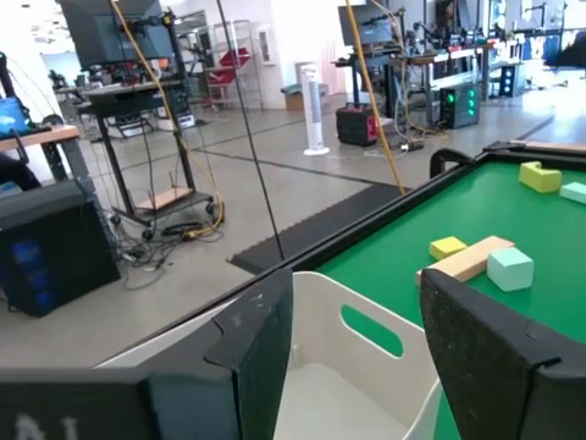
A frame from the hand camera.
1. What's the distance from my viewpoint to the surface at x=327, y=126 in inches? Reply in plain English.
From the lens, the surface at x=327, y=126 is about 194in away.
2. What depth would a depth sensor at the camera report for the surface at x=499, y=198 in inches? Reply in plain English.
The surface at x=499, y=198 has a depth from the camera of 22in.
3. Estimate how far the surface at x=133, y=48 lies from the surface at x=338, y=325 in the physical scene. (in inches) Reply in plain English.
The straight-line distance between the surface at x=338, y=325 and the surface at x=133, y=48 is 104in.
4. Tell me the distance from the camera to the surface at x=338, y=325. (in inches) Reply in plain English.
The camera depth at the surface at x=338, y=325 is 11in.
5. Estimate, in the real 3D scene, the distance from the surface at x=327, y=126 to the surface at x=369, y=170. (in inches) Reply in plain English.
The real-world distance between the surface at x=327, y=126 and the surface at x=369, y=170 is approximately 65in.
